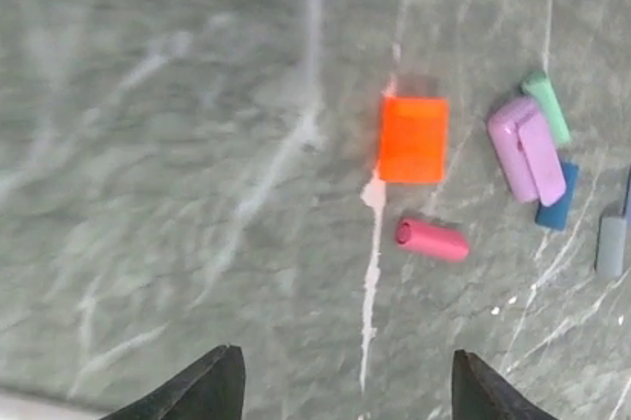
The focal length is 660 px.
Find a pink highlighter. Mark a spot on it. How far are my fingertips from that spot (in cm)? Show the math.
Where the fingertips would meet: at (347, 359), depth ≈ 14.9 cm
Pink highlighter: at (518, 124), depth ≈ 26.4 cm
Forward = object depth - fingertip depth = 26.4 - 14.9 = 11.5 cm
Right of the fingertips ≈ 6.3 cm
Down from the fingertips ≈ -8.0 cm
Distance = √(forward² + right² + down²) = √(11.5² + 6.3² + (-8.0)²) = 15.4 cm
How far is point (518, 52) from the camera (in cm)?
27.3
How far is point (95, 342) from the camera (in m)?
0.22
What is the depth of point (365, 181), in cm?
25.4
